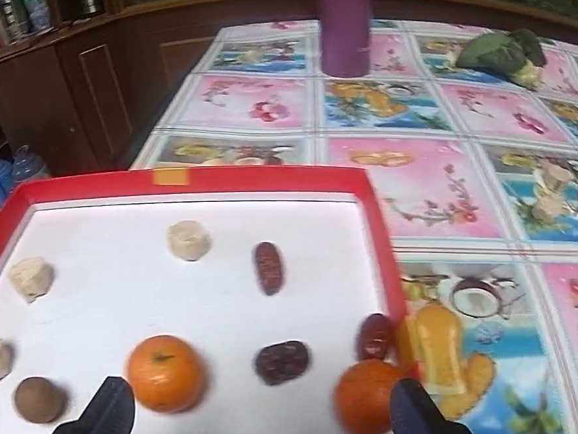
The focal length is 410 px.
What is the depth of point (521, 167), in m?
0.299
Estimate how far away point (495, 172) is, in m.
0.297
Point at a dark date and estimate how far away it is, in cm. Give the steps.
Pixel: (281, 362)
Edge pixels: (255, 372), (310, 353)
Span in pixels = √((310 − 255)² + (372 − 353)²) = 58 px
Real span ≈ 2.7 cm
Distance from the camera = focal length × real span / span in pixels = 410 × 2.7 / 58 = 19.1 cm
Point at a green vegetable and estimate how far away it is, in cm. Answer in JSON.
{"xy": [503, 53], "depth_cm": 41.2}
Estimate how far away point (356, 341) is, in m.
0.193
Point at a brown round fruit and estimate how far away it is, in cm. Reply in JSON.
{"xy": [40, 398], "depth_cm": 16.3}
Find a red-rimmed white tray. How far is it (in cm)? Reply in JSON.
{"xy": [381, 231], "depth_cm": 22.6}
